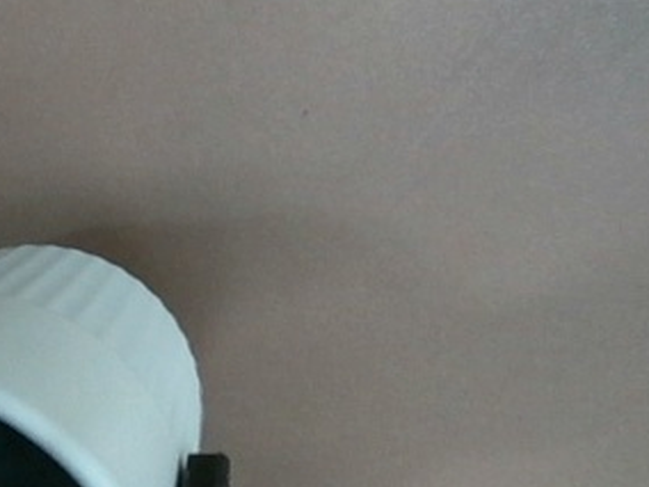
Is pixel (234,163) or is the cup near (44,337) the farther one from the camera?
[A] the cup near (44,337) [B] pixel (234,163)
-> B
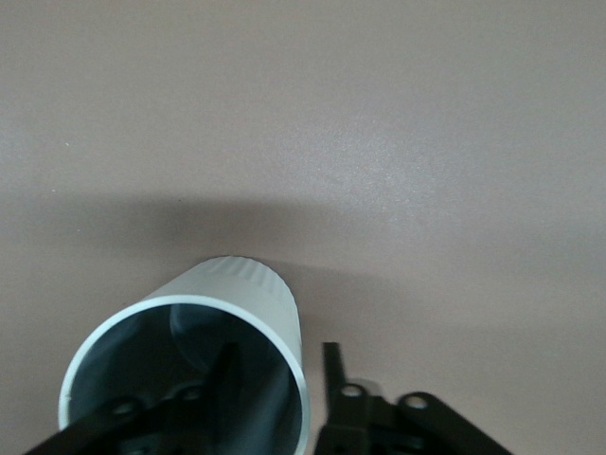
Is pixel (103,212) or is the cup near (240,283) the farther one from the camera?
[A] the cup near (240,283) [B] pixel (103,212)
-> B
